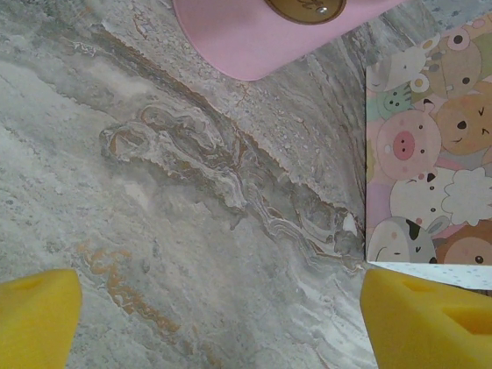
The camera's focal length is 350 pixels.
In screen terms, is the cartoon-printed paper bag at (428, 97) up or down from the pink cup?

down

When the pink cup is moved to the cartoon-printed paper bag at (428, 97), does it go right or left in the photo?

right

In camera depth, does carrying the pink cup to the cartoon-printed paper bag at (428, 97) take it farther from the lens or closer to the lens?

farther

